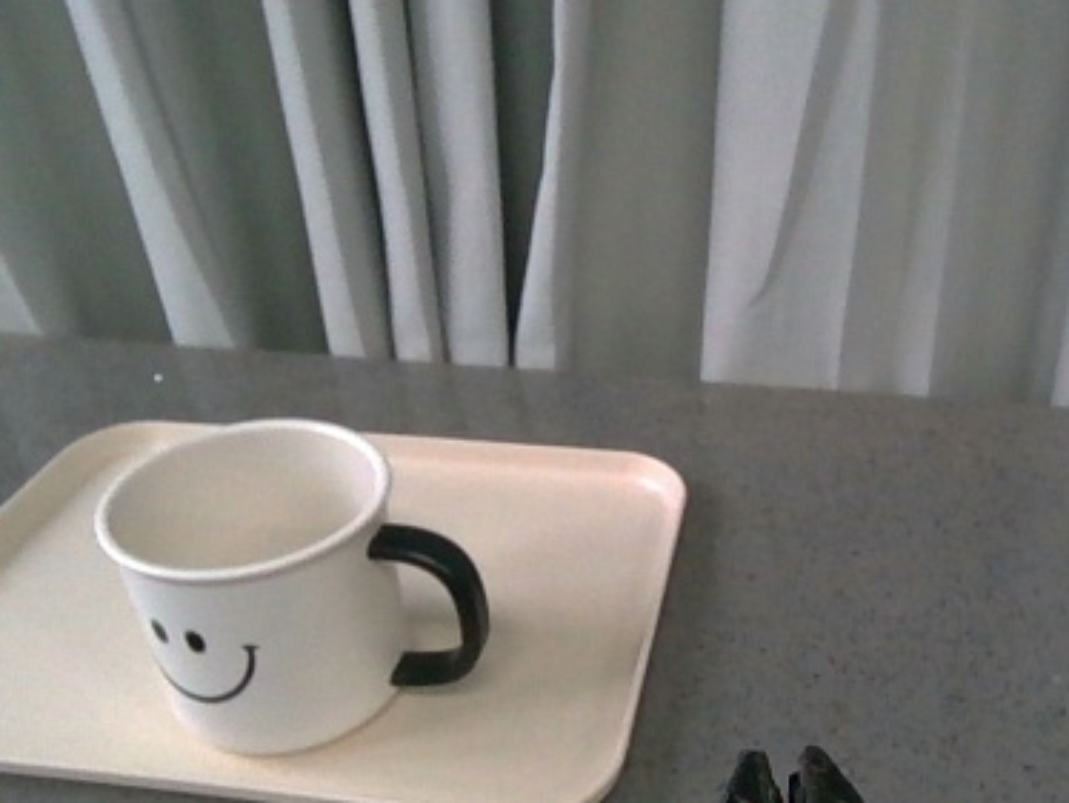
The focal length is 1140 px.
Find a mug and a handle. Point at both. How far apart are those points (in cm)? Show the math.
Mug: pixel (287, 592), depth ≈ 35.7 cm
Handle: pixel (410, 544), depth ≈ 38.0 cm
Offset in the image plane ≈ 3.6 cm
Depth offset = 38.0 - 35.7 = 2.3 cm
Distance = √(offset in the image plane² + depth offset²) = √(3.6² + 2.3²) = 4.3 cm
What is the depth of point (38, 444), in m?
0.585
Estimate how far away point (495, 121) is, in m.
0.581
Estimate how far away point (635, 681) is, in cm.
42.3
